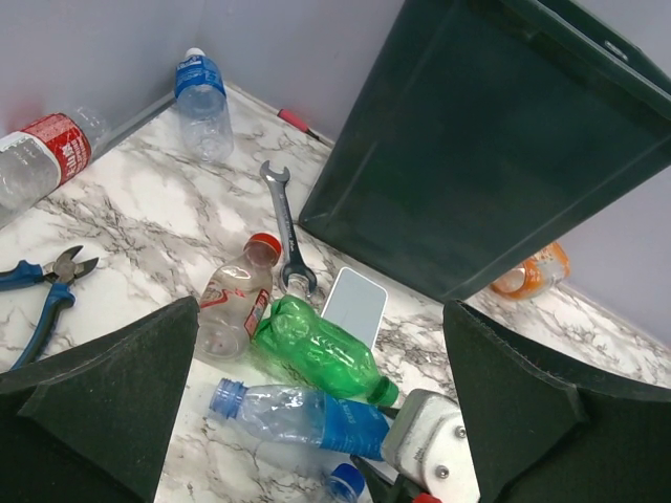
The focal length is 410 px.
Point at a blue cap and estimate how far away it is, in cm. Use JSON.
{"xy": [229, 393], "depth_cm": 34.7}
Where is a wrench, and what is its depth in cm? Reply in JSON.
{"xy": [276, 180], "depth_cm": 57.4}
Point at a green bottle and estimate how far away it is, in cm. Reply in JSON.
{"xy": [333, 361], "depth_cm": 39.5}
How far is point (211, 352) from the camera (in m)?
0.38
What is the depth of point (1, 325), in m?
0.33
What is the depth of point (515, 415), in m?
0.09
